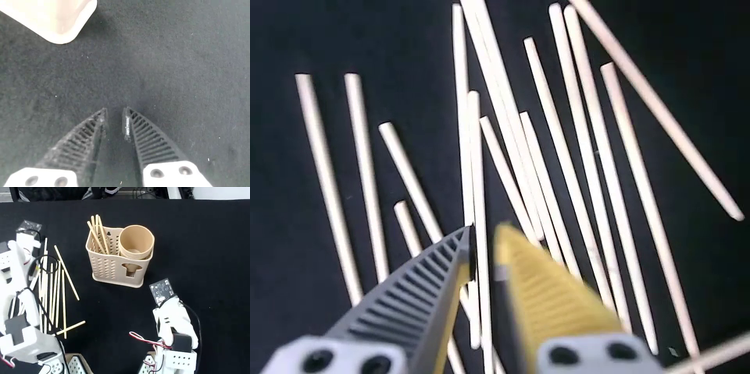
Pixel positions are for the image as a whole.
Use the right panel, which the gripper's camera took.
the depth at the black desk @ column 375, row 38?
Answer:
Approx. 0.176 meters.
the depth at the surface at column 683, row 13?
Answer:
Approx. 0.159 meters.
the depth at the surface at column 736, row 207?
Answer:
Approx. 0.177 meters.
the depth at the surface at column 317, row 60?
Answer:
Approx. 0.181 meters.
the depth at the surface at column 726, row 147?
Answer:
Approx. 0.171 meters.
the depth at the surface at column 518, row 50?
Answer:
Approx. 0.170 meters.
